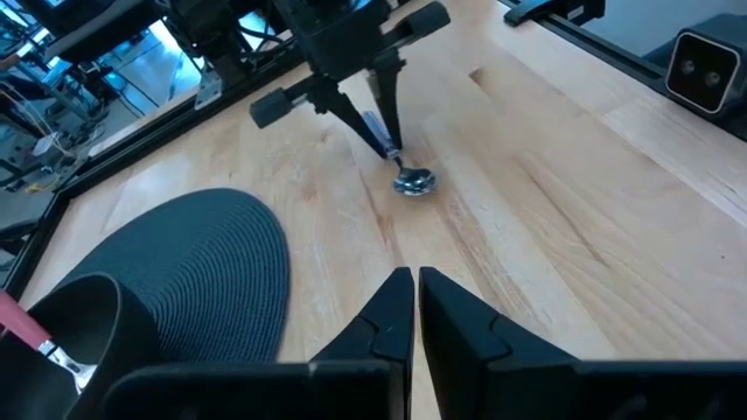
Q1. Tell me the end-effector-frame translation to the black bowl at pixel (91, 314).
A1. left: 245mm, then down: 127mm, then forward: 163mm

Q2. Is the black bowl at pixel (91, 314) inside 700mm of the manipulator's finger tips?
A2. yes

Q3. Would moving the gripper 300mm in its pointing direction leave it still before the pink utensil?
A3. no

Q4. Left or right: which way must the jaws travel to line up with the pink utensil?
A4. left

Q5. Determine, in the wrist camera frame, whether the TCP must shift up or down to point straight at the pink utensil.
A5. down

